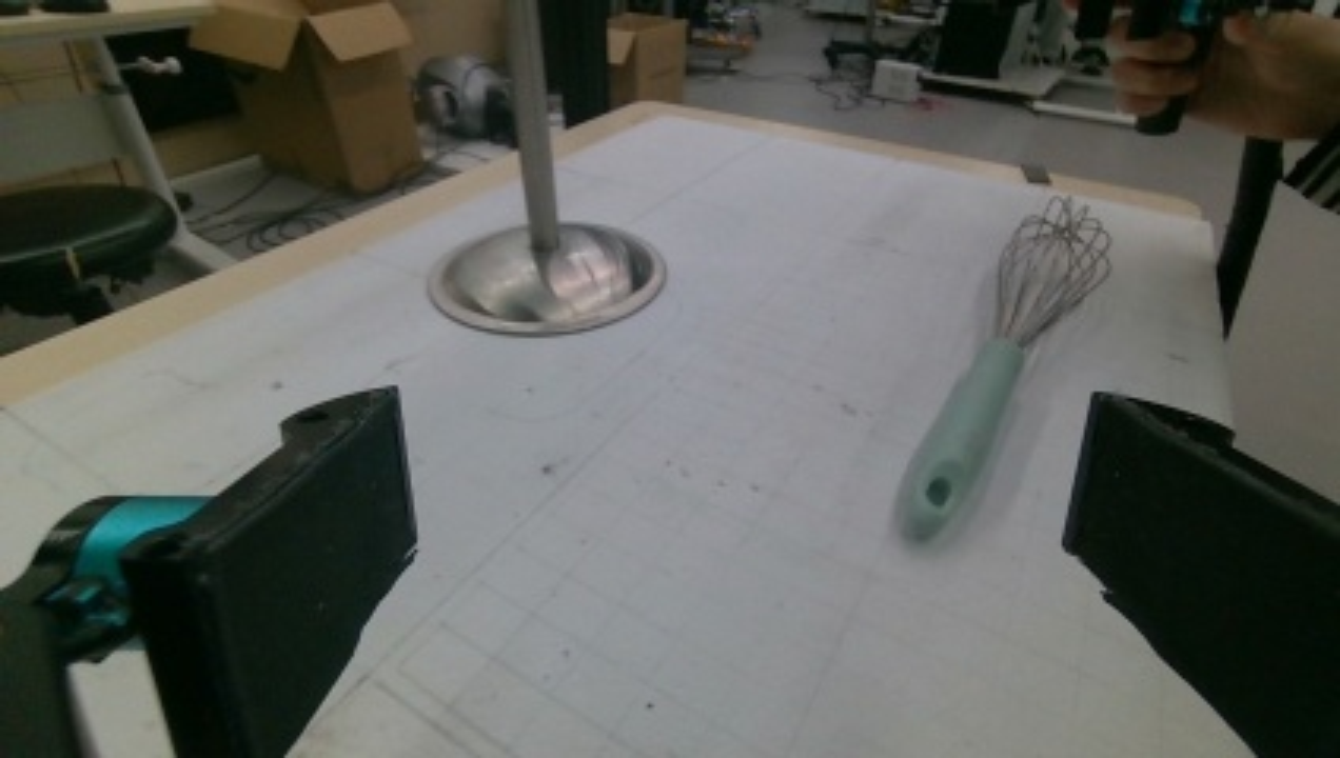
Suppose the image were accidentally flipped top-to-bottom. On which side of centre would the whisk then be, left or right?

Right.

Suppose the arm on whichever side of the frame is closer handles the mint-green handle. Is that the right-side arm?

Yes.

If a robot cleared objects in order of distance from the camera, nearest first, would the mint-green handle be cleared before the whisk?

Yes.

Which of the mint-green handle or the whisk could the wrist camera touch with a shorter straight move?

The mint-green handle.

